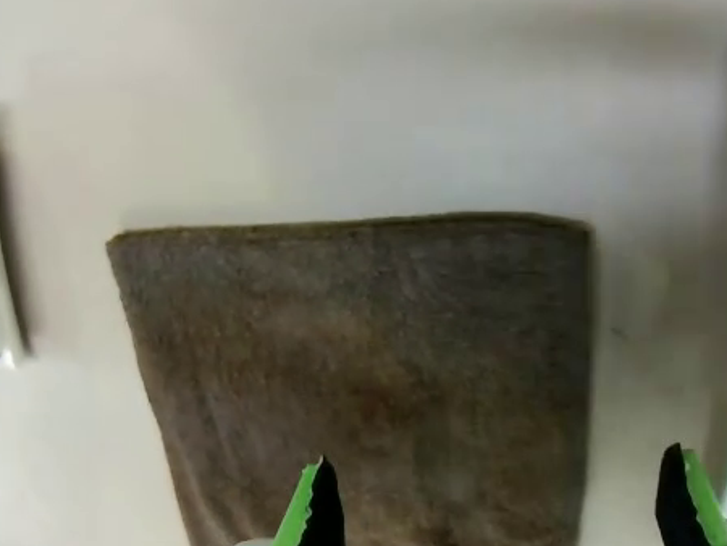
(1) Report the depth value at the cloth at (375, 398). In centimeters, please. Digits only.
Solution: 17.5
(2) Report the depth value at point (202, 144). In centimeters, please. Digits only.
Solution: 18.4
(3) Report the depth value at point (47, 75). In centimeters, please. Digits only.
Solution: 20.5
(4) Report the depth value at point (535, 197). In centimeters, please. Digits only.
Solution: 15.0
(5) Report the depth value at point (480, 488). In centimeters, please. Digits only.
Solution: 17.0
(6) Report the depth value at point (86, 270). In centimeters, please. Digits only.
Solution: 22.0
